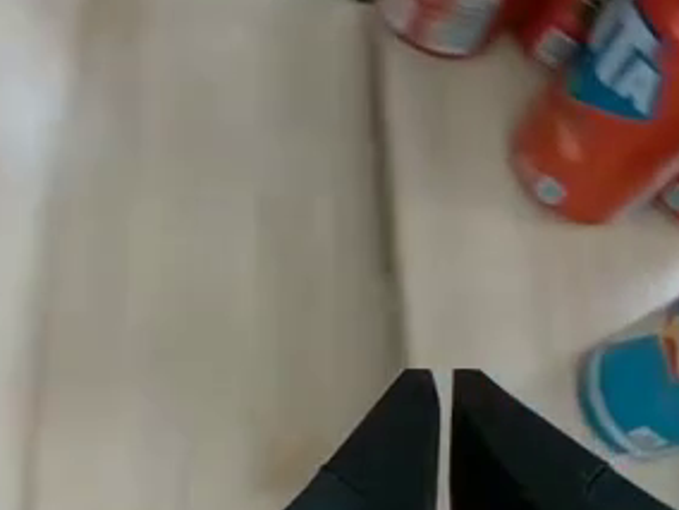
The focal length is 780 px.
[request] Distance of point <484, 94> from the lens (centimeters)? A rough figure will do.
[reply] roughly 36 centimeters
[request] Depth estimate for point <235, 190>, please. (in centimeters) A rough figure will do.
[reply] roughly 36 centimeters
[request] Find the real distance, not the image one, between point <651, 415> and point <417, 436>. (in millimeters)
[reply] roughly 214 millimeters
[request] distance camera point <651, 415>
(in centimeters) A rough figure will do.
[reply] roughly 27 centimeters
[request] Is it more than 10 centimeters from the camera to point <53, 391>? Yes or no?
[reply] yes
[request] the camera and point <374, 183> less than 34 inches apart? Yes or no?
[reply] yes
